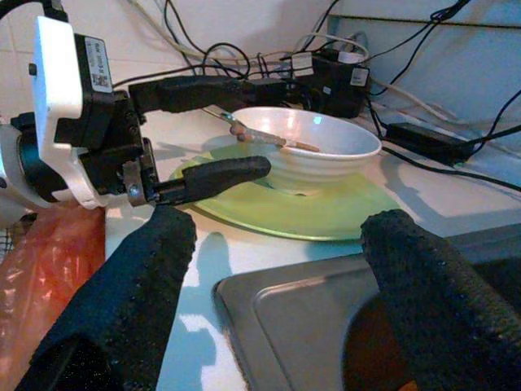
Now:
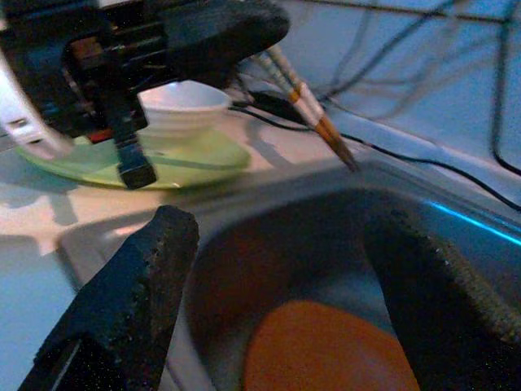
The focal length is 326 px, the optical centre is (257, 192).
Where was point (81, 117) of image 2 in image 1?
moved
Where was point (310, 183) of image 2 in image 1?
[471, 246]
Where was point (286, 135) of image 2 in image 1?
[430, 179]
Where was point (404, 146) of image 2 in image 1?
out of view
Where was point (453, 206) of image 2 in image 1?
out of view
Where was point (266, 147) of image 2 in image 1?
[410, 193]
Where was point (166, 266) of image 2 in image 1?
on the gripper
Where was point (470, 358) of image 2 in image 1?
on the gripper
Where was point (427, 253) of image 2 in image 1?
on the gripper
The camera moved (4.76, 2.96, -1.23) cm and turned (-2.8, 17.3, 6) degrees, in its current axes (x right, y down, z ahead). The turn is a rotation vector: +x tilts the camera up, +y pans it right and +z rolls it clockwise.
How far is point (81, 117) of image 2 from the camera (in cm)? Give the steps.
Same point in image 1: it moved, so can't triangulate
Depth by eye ~ 14.8 cm
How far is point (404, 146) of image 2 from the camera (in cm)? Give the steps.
Same point in image 1: out of view, so can't triangulate
Depth by eye ~ 48.5 cm
